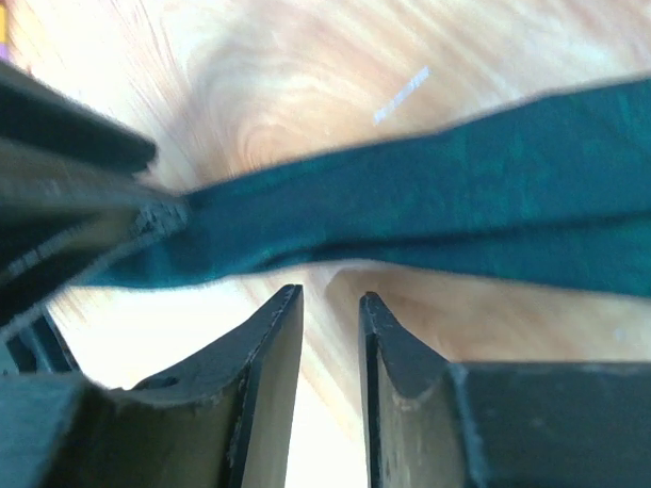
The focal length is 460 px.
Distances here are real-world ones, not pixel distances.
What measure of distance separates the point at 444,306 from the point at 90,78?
0.193 meters

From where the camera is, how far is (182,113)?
18.9 cm

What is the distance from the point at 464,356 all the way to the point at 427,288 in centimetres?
2.3

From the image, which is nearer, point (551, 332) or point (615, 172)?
point (615, 172)

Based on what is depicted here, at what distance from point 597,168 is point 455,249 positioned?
0.132 feet

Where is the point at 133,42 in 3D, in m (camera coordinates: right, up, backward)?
(-0.083, 0.087, -0.200)

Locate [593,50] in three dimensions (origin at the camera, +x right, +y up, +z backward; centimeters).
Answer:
(6.8, 4.9, -11.2)

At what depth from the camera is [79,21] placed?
21.8 cm

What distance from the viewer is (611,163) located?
102mm

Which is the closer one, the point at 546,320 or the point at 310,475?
the point at 546,320

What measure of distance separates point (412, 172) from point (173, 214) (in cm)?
8.5

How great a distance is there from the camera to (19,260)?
0.408 ft

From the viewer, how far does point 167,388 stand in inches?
2.81

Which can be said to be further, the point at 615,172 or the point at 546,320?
the point at 546,320

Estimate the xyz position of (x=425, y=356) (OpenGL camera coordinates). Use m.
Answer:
(0.019, -0.022, -0.087)

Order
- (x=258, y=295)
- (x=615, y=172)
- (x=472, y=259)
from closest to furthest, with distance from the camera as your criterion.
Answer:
(x=615, y=172), (x=472, y=259), (x=258, y=295)

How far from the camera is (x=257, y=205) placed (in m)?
0.162

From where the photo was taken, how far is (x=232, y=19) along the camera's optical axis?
0.560 ft

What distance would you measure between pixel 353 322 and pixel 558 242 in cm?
7.2

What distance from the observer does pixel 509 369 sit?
0.109 feet

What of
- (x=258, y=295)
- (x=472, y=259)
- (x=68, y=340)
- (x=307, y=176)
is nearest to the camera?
(x=472, y=259)

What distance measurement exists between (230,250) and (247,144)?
4.2 centimetres

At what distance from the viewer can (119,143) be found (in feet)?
0.533
